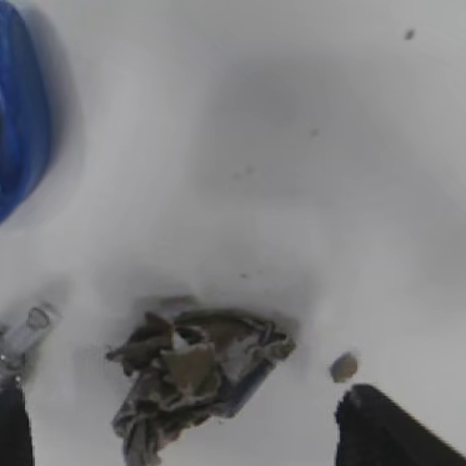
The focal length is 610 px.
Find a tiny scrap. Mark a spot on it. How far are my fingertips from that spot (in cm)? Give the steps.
Where the fingertips would meet: at (181, 405), depth ≈ 12.1 cm
Tiny scrap: at (198, 362), depth ≈ 12.1 cm
Ahead = object depth - fingertip depth = 12.1 - 12.1 = 0.0 cm
Right of the fingertips ≈ 0.3 cm
Down from the fingertips ≈ -0.8 cm
Distance = sqrt(ahead^2 + right^2 + down^2) = sqrt(0.0^2 + 0.3^2 + (-0.8)^2) = 0.9 cm
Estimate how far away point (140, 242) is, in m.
0.129
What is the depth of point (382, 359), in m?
0.138
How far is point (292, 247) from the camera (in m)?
0.128
